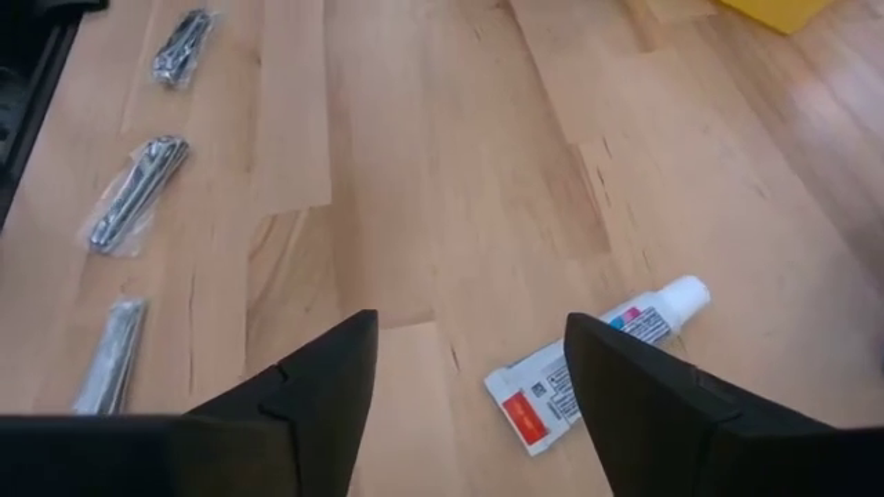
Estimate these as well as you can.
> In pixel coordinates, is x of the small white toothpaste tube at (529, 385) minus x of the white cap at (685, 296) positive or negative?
Negative.
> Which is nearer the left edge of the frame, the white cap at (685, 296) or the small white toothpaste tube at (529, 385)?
The small white toothpaste tube.
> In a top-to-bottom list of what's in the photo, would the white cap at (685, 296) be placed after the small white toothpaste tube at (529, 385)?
No.
